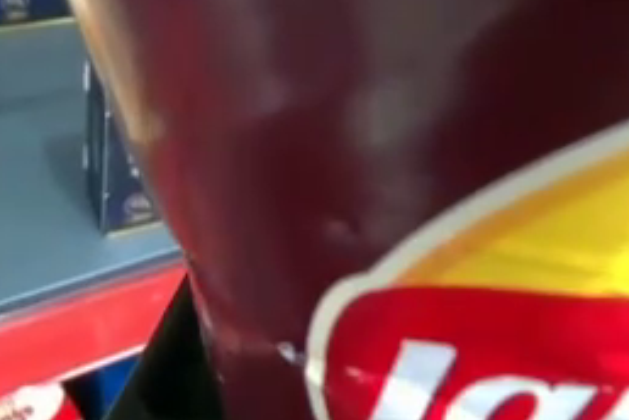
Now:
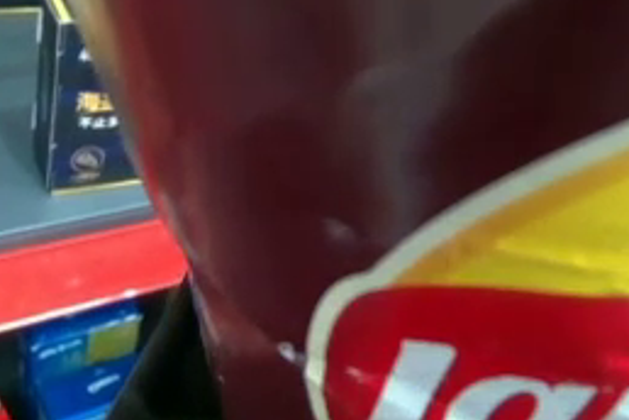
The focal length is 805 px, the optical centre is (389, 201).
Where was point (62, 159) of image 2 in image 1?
[115, 205]
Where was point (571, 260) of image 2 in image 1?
moved
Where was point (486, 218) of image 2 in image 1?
moved
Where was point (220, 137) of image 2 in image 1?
on the gripper
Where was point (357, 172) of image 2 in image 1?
on the gripper
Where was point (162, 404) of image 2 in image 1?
on the gripper
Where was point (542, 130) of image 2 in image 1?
on the gripper
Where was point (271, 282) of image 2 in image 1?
on the gripper
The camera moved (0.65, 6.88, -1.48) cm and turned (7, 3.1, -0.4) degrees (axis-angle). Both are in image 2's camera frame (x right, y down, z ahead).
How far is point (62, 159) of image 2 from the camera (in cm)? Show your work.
Same point in image 1: (115, 205)
Lens distortion: small
Without the rotation = (115, 205) rotated by (-7, -3.1, 0.4) degrees = (63, 303)
Shift in y = 303 - 159 = 144 px
Pixels from centre = 303 - 201 = 102 px
Depth = (focal length × move down - pixels from centre × move ahead) / shift = (805 × 6.88 - 102 × (-1.48)) / 144 = (5538.4 - (-150.96)) / 144 = 5689.36 / 144 = 39.5 cm
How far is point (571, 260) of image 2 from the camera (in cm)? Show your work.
Same point in image 1: it moved, so can't triangulate
Depth ≈ 4.7 cm
